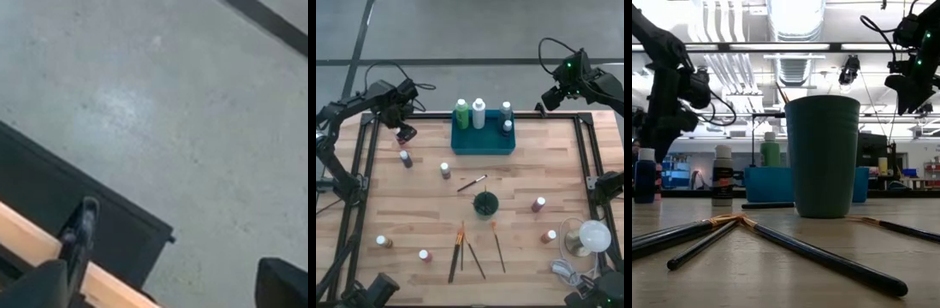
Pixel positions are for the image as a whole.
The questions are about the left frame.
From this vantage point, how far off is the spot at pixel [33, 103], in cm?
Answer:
It's about 125.9 centimeters away.
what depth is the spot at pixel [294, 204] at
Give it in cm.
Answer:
That's 136.7 centimeters.
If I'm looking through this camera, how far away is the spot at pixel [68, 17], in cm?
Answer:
That's 137.2 centimeters.
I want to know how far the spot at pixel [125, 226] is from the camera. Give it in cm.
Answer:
The spot at pixel [125, 226] sits about 70.6 centimeters away.
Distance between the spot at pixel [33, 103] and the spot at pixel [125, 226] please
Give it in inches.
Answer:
Somewhere around 25.3 inches.
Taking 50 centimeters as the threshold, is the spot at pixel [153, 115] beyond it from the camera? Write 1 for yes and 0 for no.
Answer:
1
